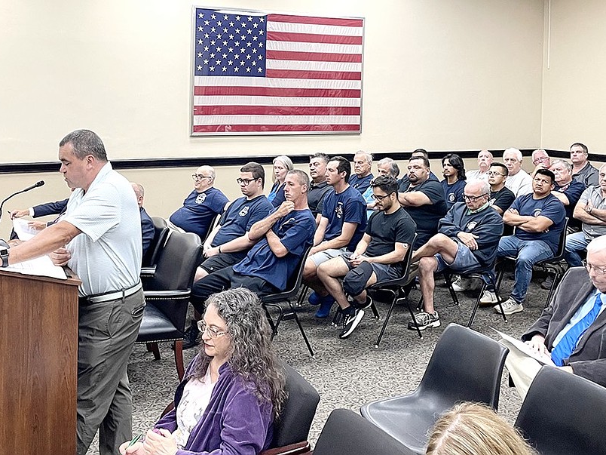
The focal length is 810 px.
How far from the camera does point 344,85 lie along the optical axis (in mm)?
9071

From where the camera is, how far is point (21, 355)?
9.74 ft

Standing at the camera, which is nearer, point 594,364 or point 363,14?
point 594,364

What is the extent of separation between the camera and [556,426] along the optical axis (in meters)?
2.84

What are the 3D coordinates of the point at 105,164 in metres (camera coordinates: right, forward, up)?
(-0.82, 3.36, 0.26)

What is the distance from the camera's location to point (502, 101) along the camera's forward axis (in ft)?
33.5

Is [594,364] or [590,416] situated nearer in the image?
[590,416]

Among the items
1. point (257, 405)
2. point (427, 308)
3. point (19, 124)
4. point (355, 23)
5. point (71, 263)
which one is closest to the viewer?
point (257, 405)

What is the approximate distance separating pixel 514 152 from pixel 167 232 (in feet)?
14.8

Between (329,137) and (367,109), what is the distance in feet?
1.94

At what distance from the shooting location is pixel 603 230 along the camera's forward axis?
719 cm

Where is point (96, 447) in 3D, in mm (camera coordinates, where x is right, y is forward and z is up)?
(-980, 3851, -1042)

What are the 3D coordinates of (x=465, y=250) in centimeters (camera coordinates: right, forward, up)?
(122, 615, -18)

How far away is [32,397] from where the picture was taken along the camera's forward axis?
3.02 meters

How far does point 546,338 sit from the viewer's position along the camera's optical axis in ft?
12.4

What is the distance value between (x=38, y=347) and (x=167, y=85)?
5.45 meters

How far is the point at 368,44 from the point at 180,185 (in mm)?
2715

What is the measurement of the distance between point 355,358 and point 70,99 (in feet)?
13.3

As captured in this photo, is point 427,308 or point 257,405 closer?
point 257,405

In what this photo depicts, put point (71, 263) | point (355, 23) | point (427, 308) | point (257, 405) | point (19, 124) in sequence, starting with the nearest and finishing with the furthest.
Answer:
point (257, 405), point (71, 263), point (427, 308), point (19, 124), point (355, 23)

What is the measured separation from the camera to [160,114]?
811 cm

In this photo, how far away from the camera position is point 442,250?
20.0 feet

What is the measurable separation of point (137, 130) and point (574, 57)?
537 cm
